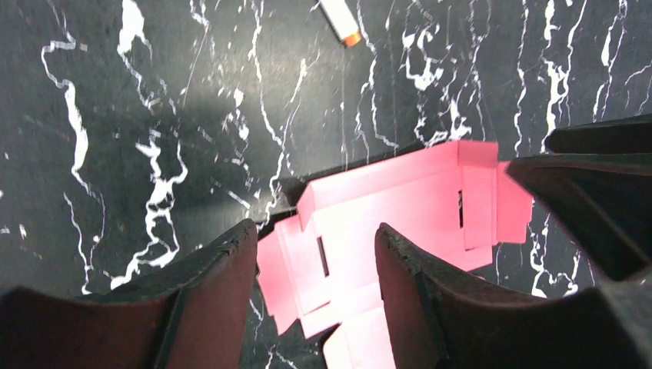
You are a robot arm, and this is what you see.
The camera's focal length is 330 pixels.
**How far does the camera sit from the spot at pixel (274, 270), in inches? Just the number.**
8.8

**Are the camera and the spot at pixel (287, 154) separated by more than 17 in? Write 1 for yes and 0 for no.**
0

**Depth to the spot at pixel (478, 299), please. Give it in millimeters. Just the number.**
64

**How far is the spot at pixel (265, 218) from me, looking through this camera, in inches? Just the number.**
9.1

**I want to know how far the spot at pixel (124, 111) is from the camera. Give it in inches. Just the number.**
7.5

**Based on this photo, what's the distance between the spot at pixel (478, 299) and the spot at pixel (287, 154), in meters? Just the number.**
0.176

